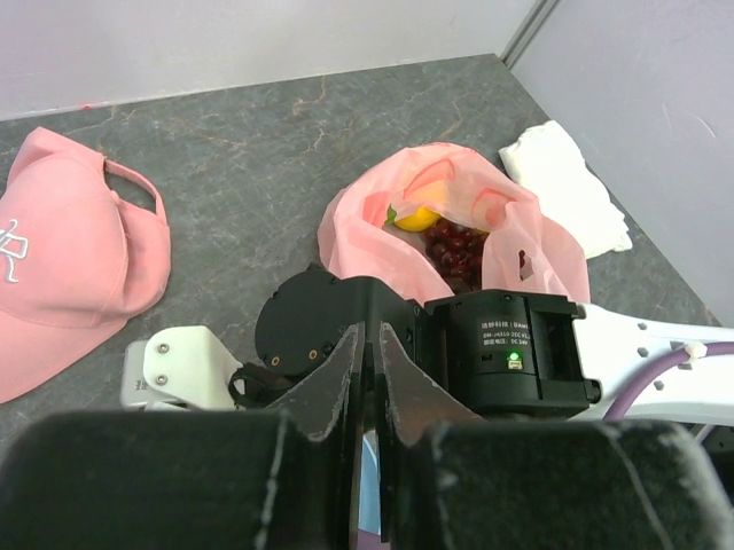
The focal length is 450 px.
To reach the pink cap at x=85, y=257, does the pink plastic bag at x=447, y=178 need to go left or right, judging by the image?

left

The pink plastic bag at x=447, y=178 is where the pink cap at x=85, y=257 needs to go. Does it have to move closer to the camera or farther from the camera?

farther

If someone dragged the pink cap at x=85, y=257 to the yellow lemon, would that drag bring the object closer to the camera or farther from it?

farther

